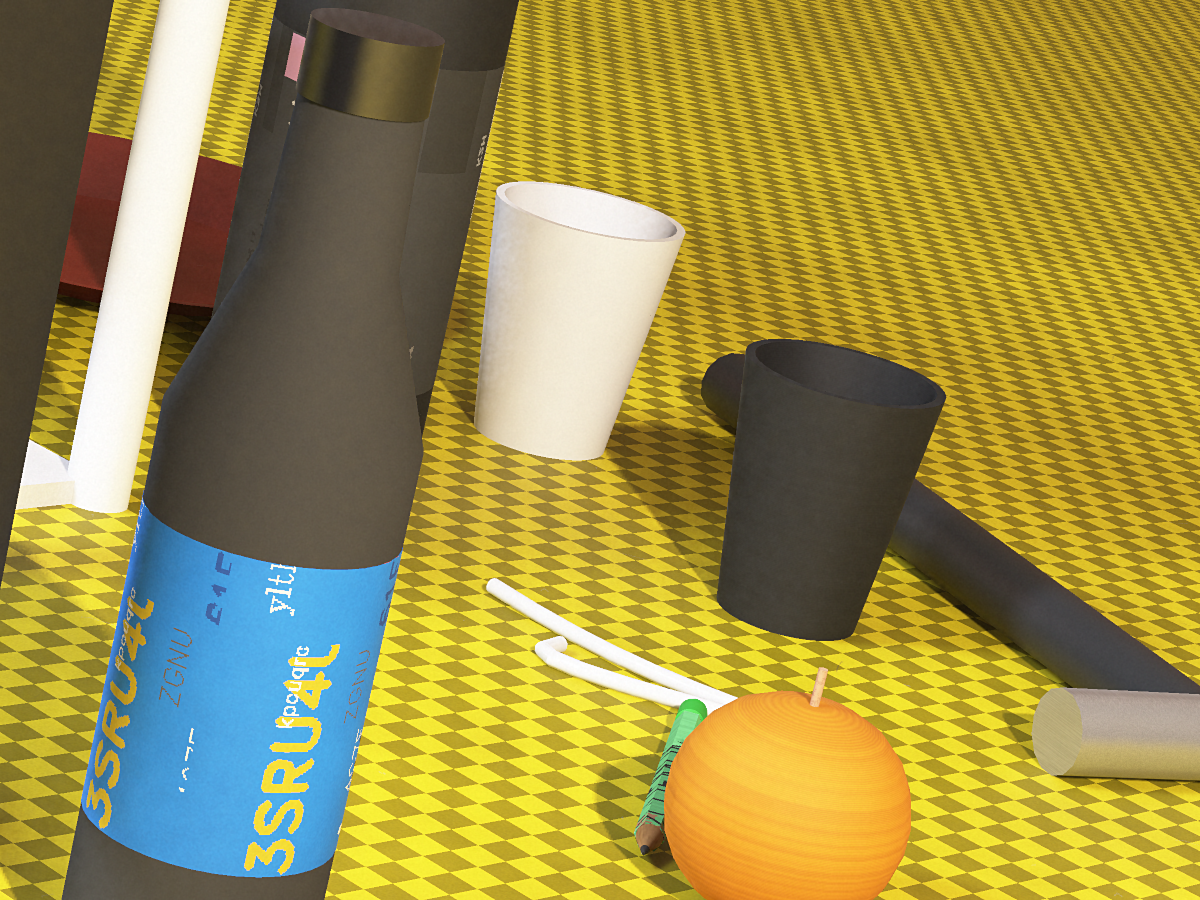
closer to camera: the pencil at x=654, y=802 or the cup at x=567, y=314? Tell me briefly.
Going with the pencil.

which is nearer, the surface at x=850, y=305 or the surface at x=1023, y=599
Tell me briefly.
The surface at x=1023, y=599, it seems.

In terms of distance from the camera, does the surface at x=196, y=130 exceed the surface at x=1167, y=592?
no

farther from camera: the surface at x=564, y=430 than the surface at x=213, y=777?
yes

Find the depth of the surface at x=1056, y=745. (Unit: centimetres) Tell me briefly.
Roughly 121 centimetres from the viewpoint.

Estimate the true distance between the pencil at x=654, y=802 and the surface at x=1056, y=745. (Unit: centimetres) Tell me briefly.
Estimated: 17 centimetres.

